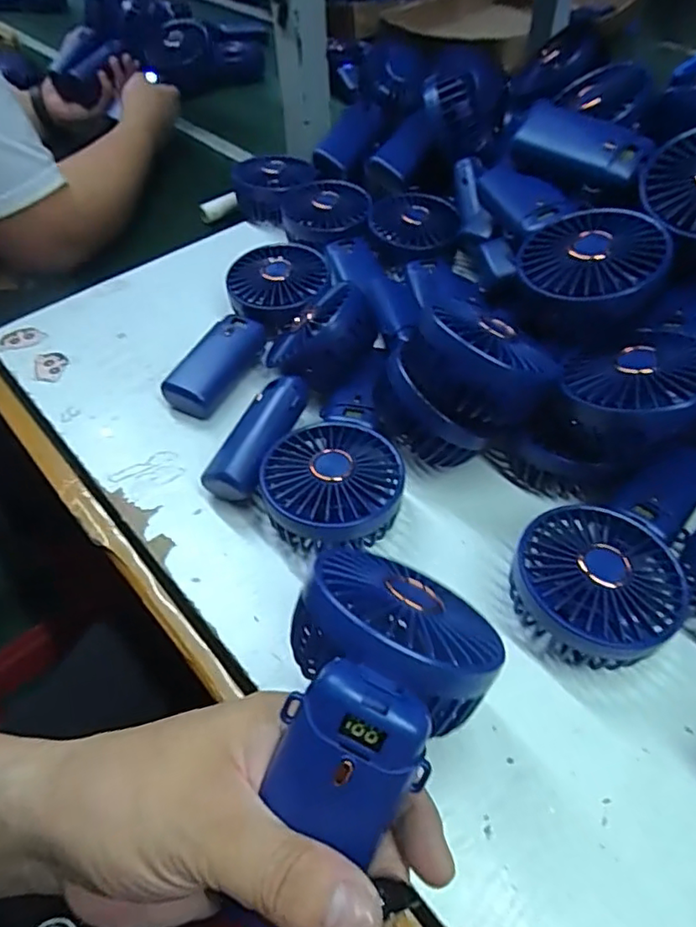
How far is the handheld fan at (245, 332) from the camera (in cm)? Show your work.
Edges: (310, 248), (168, 404)
True size: about 17.0 cm
Apparent size = sqrt((310 - 168)^2 + (404 - 248)^2) = 211 px
Focal length: about 590 px
Distance = focal length * true size / apparent size = 590 * 17.0 / 211 = 47.5 cm
